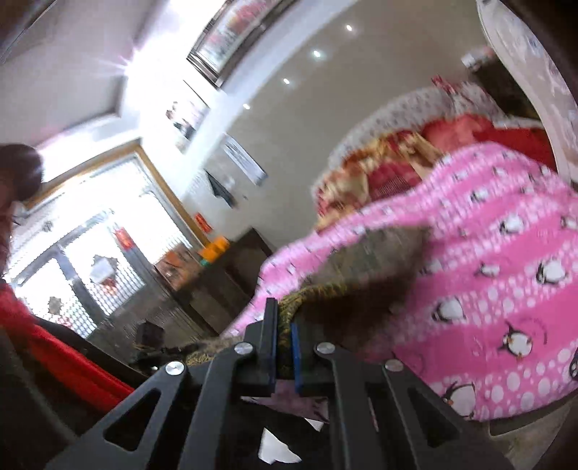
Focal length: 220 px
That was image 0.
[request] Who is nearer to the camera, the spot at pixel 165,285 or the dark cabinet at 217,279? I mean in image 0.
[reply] dark cabinet at 217,279
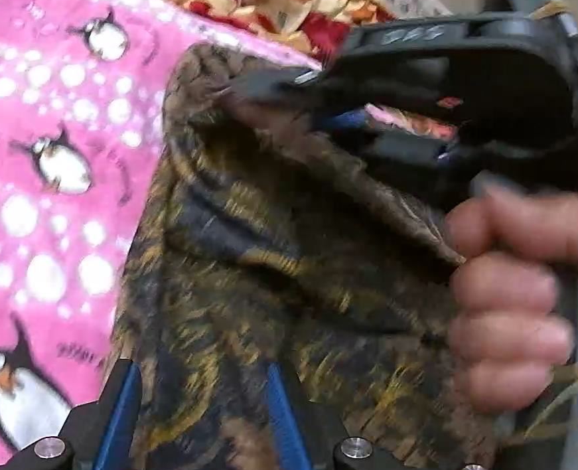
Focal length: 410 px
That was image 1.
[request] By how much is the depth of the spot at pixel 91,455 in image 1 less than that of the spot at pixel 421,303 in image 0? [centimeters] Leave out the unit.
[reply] 23
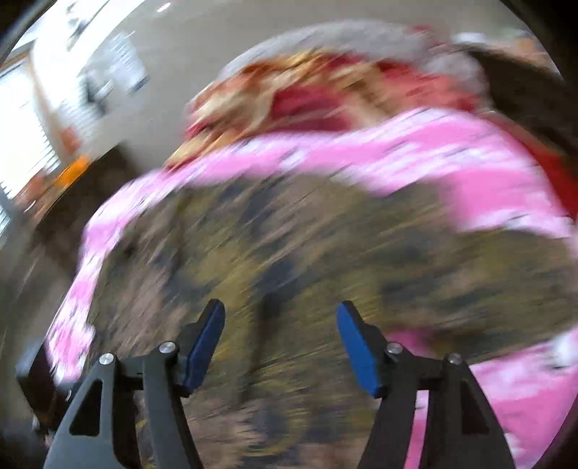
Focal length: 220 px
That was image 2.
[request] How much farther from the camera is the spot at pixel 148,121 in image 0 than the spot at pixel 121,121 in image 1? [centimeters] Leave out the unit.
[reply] 196
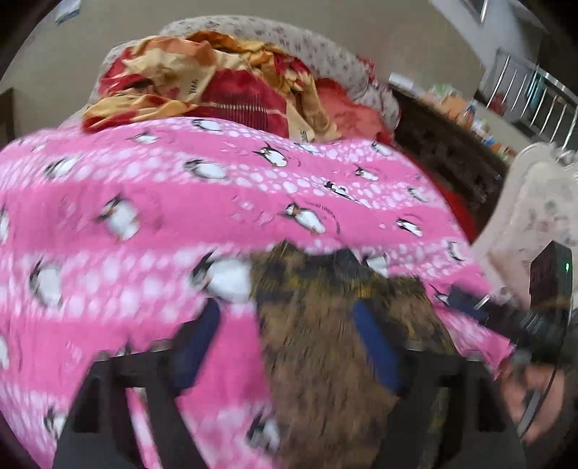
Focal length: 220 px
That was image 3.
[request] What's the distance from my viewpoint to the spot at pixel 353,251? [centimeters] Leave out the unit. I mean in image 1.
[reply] 24
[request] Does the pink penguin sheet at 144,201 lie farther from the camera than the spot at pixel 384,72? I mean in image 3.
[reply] no
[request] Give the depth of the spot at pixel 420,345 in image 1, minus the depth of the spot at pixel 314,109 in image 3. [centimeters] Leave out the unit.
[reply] -42
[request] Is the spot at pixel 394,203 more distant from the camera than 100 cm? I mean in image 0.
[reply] no
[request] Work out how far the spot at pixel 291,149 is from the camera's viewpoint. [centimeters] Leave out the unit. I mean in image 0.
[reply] 163
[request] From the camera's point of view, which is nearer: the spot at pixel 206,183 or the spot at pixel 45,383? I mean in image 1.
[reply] spot at pixel 45,383
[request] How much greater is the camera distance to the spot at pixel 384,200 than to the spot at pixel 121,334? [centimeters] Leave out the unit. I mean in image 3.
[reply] 21
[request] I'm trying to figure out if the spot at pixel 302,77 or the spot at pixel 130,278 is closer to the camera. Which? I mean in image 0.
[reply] spot at pixel 302,77
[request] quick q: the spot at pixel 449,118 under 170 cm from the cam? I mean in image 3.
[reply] yes
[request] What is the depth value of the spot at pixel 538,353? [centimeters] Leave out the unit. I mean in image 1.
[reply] 11
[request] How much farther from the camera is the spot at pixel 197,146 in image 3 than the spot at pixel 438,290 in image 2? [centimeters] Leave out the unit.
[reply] 12
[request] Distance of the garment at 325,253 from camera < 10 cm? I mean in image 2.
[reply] no
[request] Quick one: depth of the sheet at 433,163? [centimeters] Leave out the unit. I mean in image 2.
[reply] 22
